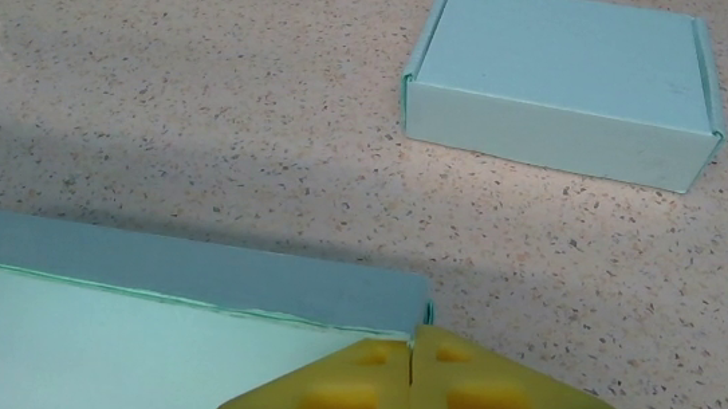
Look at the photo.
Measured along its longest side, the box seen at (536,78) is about 0.152 m.
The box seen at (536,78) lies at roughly 0.263 m from the camera.
